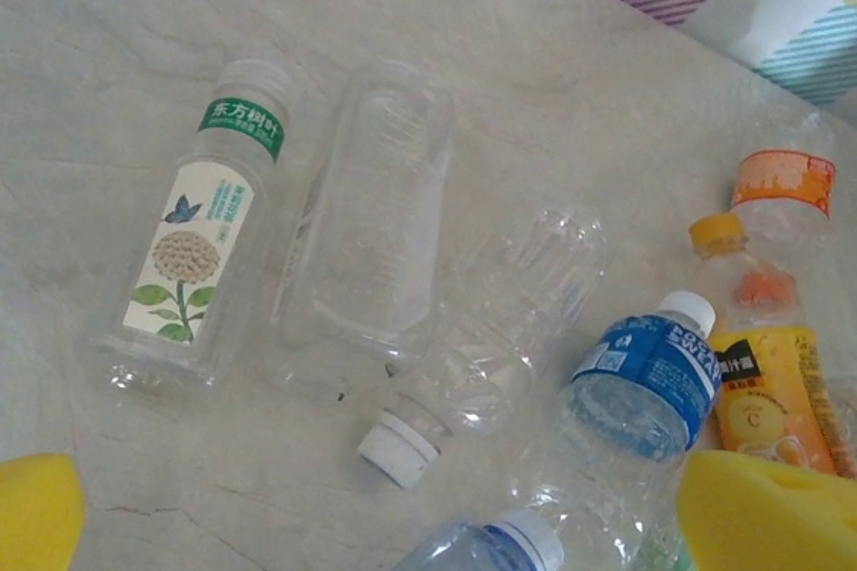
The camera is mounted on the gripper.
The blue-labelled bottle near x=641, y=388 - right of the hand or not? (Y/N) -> Y
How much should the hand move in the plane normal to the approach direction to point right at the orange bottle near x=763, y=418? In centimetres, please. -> The gripper should go 21.1 centimetres right and 14.5 centimetres down.
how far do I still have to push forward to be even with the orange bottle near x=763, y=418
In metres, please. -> I'd say 0.181 metres.
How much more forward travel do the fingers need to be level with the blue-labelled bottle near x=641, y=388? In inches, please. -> Something like 6.2 inches.
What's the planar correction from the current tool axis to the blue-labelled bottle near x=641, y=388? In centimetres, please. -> It's 12.6 centimetres right and 10.6 centimetres down.
